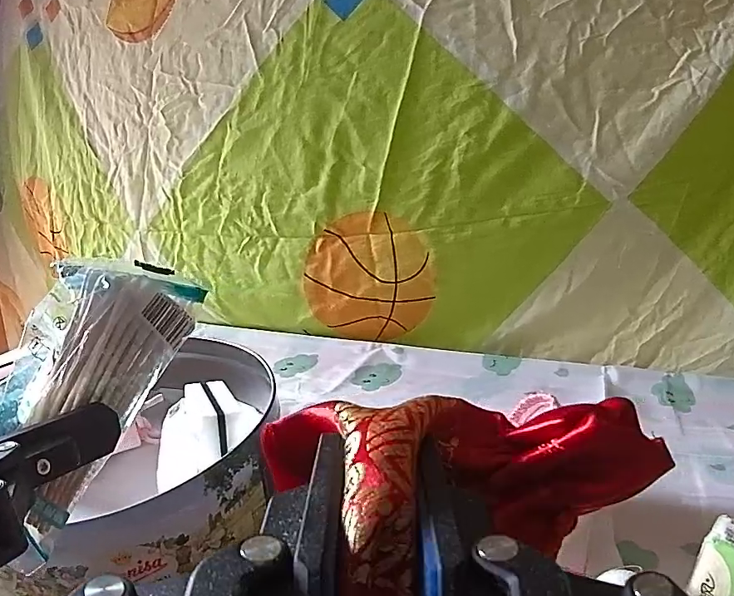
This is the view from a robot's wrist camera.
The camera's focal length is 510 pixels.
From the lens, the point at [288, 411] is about 42.3 centimetres away.
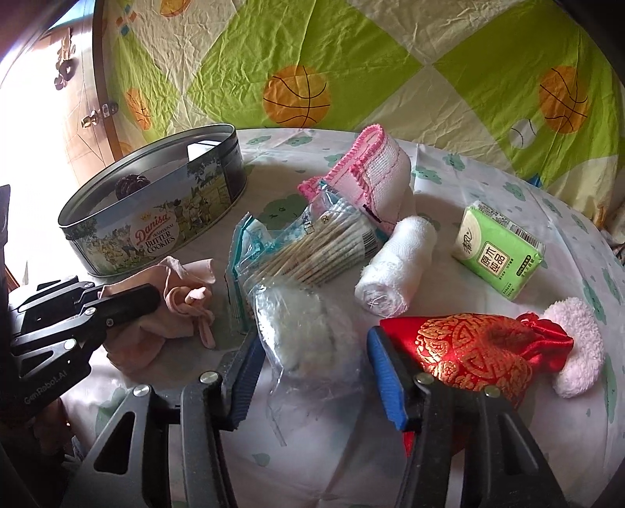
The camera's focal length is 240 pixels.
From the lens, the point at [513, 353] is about 8.0 centimetres away.
